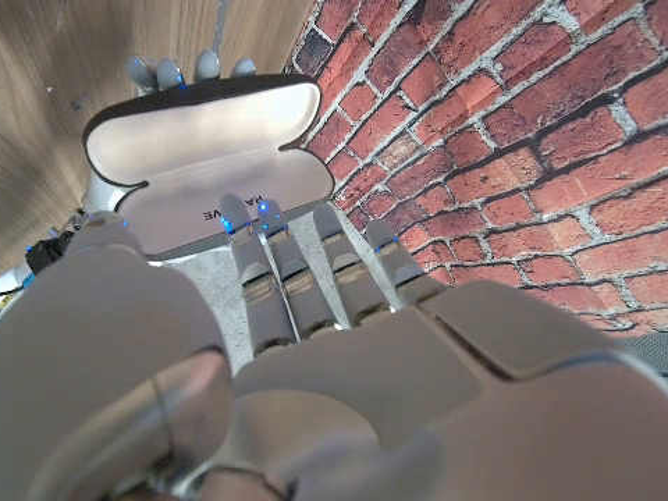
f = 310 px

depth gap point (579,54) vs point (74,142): 0.130 m
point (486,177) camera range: 0.639 m
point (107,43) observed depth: 0.287 m
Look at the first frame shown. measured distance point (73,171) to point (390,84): 0.573 m
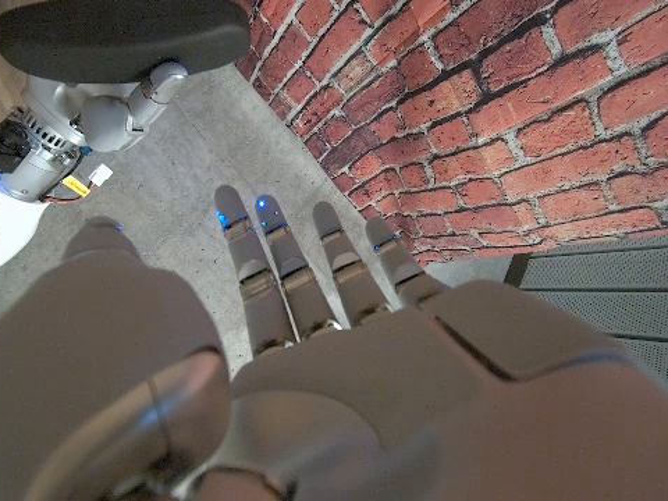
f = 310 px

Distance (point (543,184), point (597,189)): 0.074 m
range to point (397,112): 0.739 m
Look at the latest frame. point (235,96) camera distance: 0.872 m
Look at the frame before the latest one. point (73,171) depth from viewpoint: 0.376 m
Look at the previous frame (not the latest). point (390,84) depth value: 0.647 m
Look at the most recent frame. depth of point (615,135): 0.555 m
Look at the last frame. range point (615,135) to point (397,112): 0.363 m
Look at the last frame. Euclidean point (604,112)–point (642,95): 0.038 m
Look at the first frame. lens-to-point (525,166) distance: 0.582 m
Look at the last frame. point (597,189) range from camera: 0.616 m
